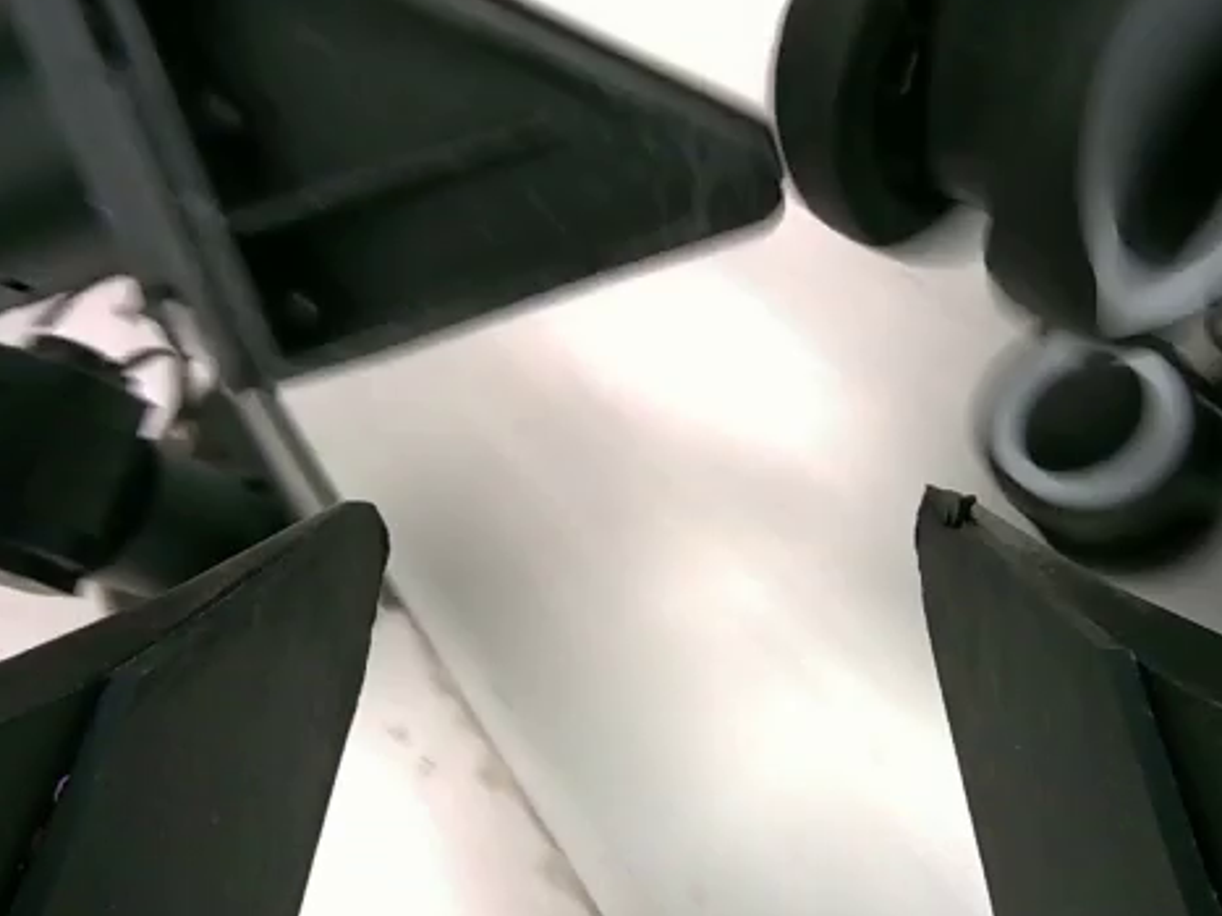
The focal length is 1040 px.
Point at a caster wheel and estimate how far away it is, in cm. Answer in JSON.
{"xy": [1095, 430], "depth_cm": 25.7}
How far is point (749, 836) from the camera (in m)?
0.295
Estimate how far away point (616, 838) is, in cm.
31.6
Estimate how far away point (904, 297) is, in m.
0.348
